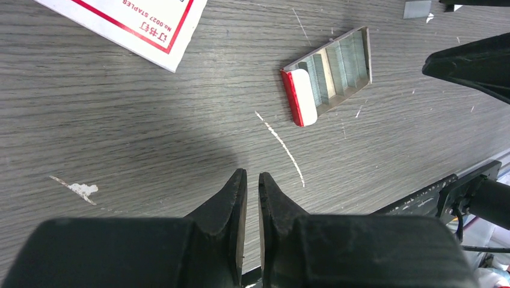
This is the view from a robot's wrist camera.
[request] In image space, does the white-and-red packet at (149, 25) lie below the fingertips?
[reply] No.
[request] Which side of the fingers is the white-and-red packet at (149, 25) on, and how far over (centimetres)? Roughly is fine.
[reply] Roughly 4 cm to the left for the white-and-red packet at (149, 25).
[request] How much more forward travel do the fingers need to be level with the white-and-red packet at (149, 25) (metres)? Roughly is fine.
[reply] That'd be 0.02 m.
